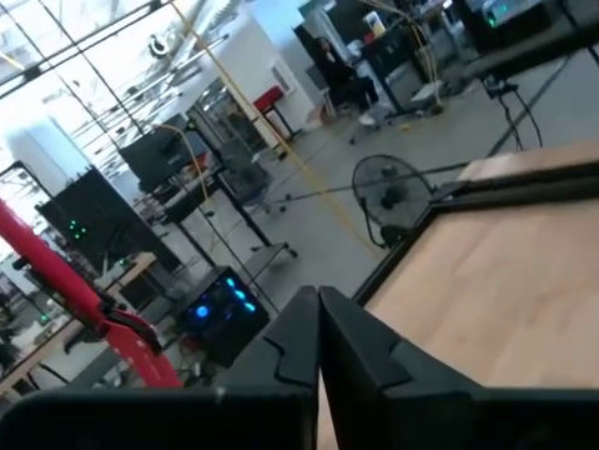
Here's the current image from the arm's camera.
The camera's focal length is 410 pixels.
(1) Looking at this photo, is the spot at x=311, y=273 or the spot at x=406, y=193 farther from where the picture was taken?
Solution: the spot at x=311, y=273
(2) Between the spot at x=144, y=265 and the spot at x=418, y=243, which is further from where the shot was taken?
Solution: the spot at x=144, y=265
(3) Does the camera see the spot at x=66, y=21 from a shorter distance than the spot at x=243, y=319? Return a boolean.
Solution: false
(4) Distance of the spot at x=318, y=186 from the lens?
Solution: approximately 467 cm
(5) What distance is there between the spot at x=66, y=21 and the spot at x=144, y=265?
Solution: approximately 269 cm
(6) I want to know how far the spot at x=318, y=186 is from the spot at x=406, y=193.
Solution: approximately 231 cm
(7) What's the as-the-crow-flies distance from the spot at x=243, y=319 to the spot at x=418, y=243?
Solution: approximately 221 cm
